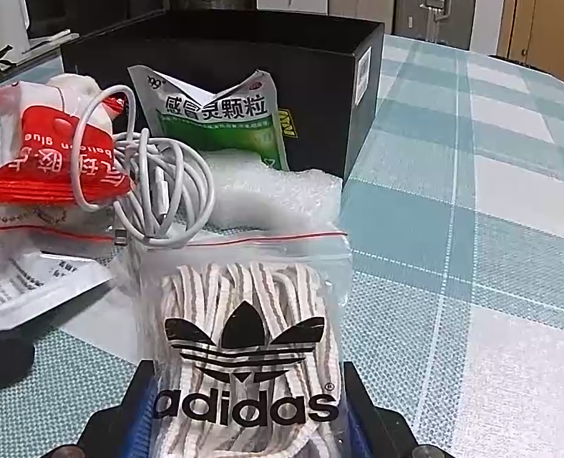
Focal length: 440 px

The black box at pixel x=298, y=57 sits 0.190 metres from the camera.
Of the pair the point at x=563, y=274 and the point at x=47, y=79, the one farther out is the point at x=47, y=79.
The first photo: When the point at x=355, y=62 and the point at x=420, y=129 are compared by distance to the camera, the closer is the point at x=355, y=62.
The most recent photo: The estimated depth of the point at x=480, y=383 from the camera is 0.134 metres.
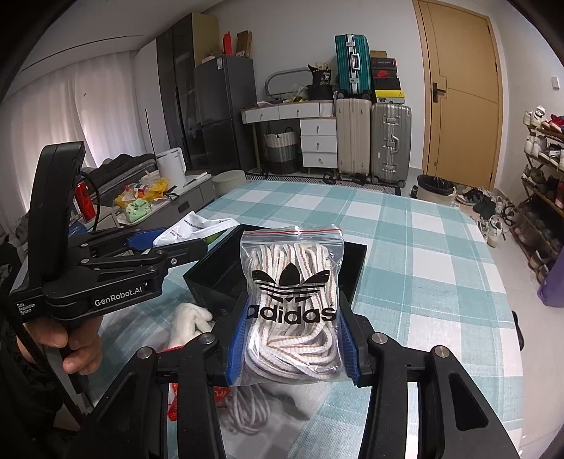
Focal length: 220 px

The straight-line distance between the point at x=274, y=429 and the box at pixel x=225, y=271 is 0.203 metres.
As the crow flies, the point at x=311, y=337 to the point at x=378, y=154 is 1.872 metres.
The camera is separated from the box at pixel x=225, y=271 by 0.280 metres.
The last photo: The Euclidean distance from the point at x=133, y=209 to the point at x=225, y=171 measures 1.750 metres.
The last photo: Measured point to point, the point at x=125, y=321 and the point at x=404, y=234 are 0.505 metres apart.
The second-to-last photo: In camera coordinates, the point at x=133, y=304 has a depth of 0.157 metres.
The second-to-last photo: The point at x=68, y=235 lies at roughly 0.160 metres from the camera.
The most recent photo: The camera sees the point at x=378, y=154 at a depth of 1.617 metres.
